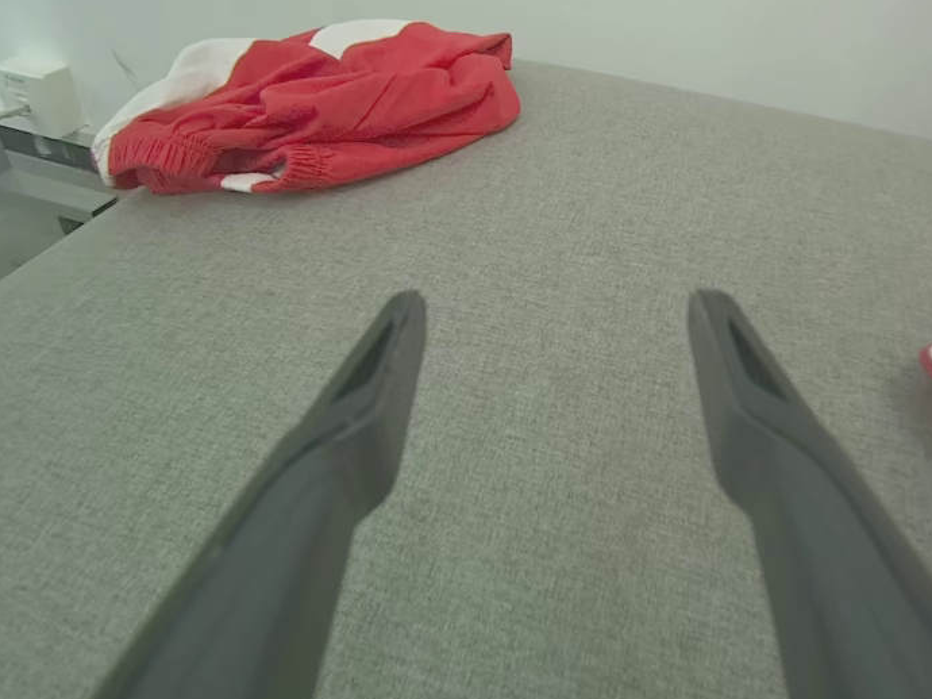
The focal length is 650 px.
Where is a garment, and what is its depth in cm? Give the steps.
Location: (323, 107)
Edges: (97, 135), (510, 83)
Apparent size = sqrt((510 - 97)^2 + (135 - 83)^2) = 416 px
Physical size ≈ 20.5 cm
Depth = focal length * physical size / apparent size = 650 * 20.5 / 416 = 32.0 cm
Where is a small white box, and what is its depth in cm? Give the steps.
Location: (35, 84)
Edges: (24, 55), (52, 137)
Apparent size = sqrt((52 - 24)^2 + (137 - 55)^2) = 87 px
Physical size ≈ 10.2 cm
Depth = focal length * physical size / apparent size = 650 * 10.2 / 87 = 76.2 cm
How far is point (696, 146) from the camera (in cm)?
36.3
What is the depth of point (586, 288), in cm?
25.8
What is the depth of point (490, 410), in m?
0.214
